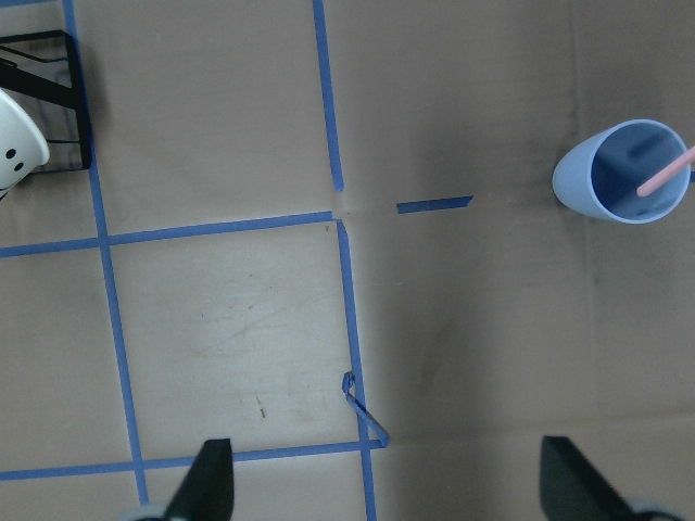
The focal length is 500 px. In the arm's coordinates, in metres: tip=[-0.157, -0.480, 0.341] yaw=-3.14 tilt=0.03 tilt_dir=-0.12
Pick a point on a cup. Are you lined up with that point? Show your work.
Cup: pixel (619, 173)
Going straight down, the gripper lands at: (373, 285)
Gap right in the picture ~ 0.226 m
Gap up in the picture ~ 0.107 m
Picture right, in the arm's axes = (cos(yaw), sin(yaw)) = (cos(-3.14), sin(-3.14)) = (-1.000, -0.002)
Picture up, in the arm's axes = (-sin(yaw), cos(yaw)) = (0.002, -1.000)
Move = gap right * picture right + gap up * picture up = 0.226 * (-1.000, -0.002) + 0.107 * (0.002, -1.000) = (-0.226, -0.107) m
Goal = tip + move = (-0.157, -0.480) + (-0.226, -0.107) = (-0.383, -0.587) m
Length of the move = sqrt((-0.226)**2 + (-0.107)**2) = 0.250 m
Lined up (within 0.02 m)? 0.250 >= 0.02, so no
